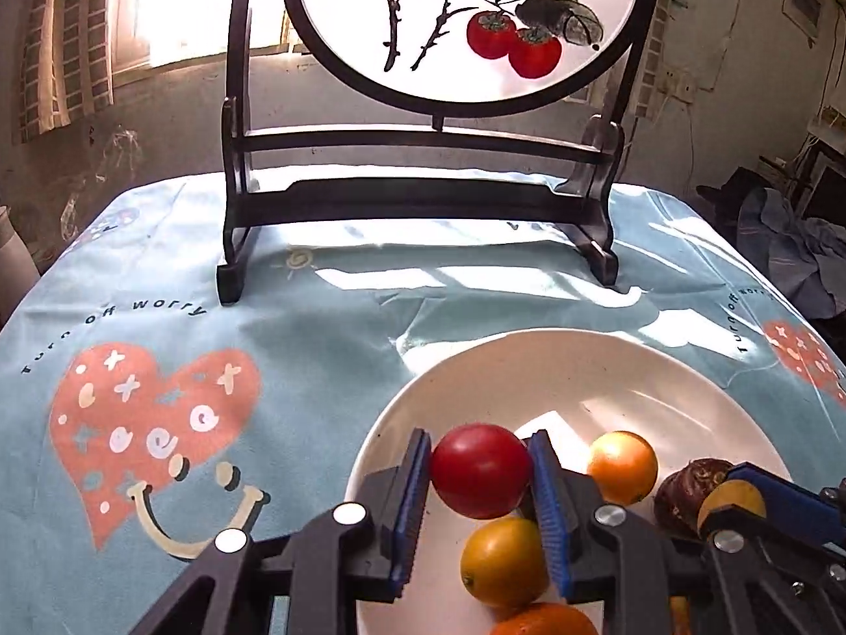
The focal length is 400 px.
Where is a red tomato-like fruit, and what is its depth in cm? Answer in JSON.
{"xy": [479, 468], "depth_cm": 10.5}
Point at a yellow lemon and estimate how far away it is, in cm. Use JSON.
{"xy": [503, 559], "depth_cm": 13.2}
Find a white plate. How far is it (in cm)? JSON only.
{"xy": [544, 368], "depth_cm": 24.2}
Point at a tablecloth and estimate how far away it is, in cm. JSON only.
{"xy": [154, 420], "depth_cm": 17.0}
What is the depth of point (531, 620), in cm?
11.7
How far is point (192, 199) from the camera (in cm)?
36.2
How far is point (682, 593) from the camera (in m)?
0.06
